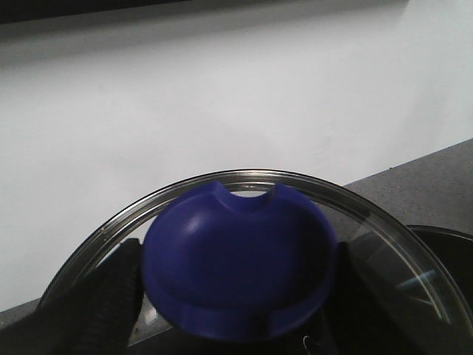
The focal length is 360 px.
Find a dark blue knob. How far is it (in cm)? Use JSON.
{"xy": [241, 266], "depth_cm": 11.6}
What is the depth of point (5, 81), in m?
0.285
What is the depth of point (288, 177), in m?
0.206
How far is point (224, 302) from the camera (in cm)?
10.8
